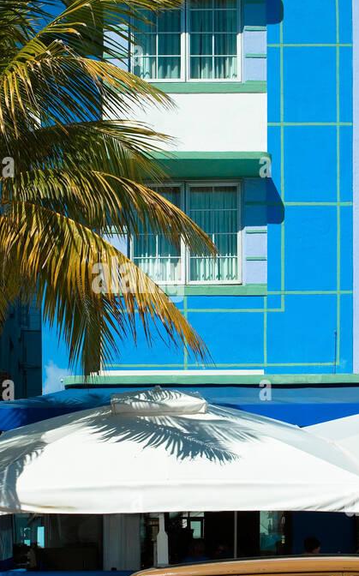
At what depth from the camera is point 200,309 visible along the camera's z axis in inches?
643

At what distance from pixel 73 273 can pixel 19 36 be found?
2631 mm

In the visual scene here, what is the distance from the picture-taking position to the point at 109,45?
57.9 ft

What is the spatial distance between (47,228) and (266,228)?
257 inches

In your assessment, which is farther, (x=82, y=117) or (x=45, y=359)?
(x=45, y=359)

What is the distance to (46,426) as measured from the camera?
39.5 ft

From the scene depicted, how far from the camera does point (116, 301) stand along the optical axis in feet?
39.1

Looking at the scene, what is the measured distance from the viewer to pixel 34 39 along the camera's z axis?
35.2 feet

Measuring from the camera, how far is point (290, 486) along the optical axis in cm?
1012

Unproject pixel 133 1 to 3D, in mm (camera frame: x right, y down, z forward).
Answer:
(-452, -2783, 10887)

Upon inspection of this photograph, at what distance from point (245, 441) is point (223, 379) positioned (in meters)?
4.91

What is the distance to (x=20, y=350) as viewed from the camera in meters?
42.7

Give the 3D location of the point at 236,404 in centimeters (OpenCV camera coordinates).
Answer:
(73, 150, 1434)

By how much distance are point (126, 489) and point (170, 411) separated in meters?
1.77

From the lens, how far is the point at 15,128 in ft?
34.5

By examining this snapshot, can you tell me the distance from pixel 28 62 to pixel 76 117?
1000 mm

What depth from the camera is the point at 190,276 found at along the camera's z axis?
16.6 m

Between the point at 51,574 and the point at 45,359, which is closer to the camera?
the point at 51,574

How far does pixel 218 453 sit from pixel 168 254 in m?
6.45

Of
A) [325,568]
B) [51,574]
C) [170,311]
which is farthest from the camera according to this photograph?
[51,574]

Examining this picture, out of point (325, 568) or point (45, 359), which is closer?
point (325, 568)

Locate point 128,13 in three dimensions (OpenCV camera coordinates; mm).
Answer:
(-492, -2657, 10843)

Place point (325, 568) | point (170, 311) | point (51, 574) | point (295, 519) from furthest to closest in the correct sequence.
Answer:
point (295, 519), point (51, 574), point (170, 311), point (325, 568)
